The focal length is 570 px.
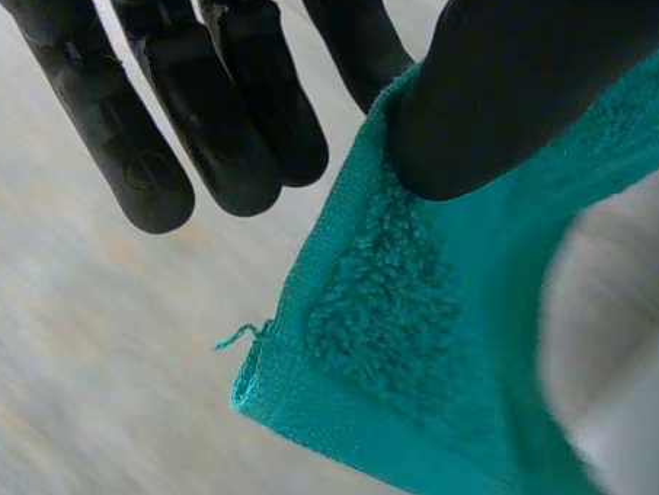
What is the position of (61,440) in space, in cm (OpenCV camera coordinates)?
(-24.6, 17.7, 52.2)

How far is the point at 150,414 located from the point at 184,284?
0.402 ft

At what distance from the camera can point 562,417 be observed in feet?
1.79

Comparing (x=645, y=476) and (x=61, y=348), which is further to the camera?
(x=61, y=348)

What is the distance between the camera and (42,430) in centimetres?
52.2

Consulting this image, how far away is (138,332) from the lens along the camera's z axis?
1.755 ft

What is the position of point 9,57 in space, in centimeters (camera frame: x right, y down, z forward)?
(-32.4, -19.2, 55.5)

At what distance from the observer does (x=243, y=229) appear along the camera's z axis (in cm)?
55.0

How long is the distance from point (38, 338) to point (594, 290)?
532 mm

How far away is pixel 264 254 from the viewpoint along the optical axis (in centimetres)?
54.8

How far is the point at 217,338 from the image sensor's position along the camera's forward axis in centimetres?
53.8

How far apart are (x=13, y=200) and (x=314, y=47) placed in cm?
33.4

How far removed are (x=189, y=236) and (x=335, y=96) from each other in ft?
0.66

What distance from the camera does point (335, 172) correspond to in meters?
0.56

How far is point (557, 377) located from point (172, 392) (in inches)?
14.25

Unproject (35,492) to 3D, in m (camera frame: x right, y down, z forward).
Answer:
(-0.267, 0.223, 0.517)

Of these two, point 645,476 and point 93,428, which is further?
point 93,428

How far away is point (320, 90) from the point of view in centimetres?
56.8

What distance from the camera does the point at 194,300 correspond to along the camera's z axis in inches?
21.29

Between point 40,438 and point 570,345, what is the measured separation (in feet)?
1.65
